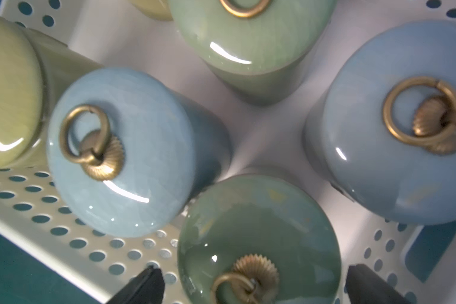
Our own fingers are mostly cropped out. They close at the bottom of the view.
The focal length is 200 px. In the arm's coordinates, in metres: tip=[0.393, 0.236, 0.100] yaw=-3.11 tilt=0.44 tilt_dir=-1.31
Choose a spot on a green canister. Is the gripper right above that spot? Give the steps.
Green canister: at (260, 246)
Spot straight below the gripper: (261, 284)
Error right in the picture ≈ -0.001 m
Error up in the picture ≈ 0.019 m
Picture right, in the arm's axes = (cos(yaw), sin(yaw)) = (cos(-3.11), sin(-3.11)) = (-1.000, -0.032)
Picture up, in the arm's axes = (-sin(yaw), cos(yaw)) = (0.032, -1.000)
Move = error right × picture right + error up × picture up = -0.001 × (-1.000, -0.032) + 0.019 × (0.032, -1.000) = (0.002, -0.019) m
New position = tip + move = (0.393, 0.236) + (0.002, -0.019) = (0.395, 0.217) m
Distance to move = √(0.002² + (-0.019)²) = 0.019 m
Lined up (within 0.02 m)? 0.019 < 0.02, so yes
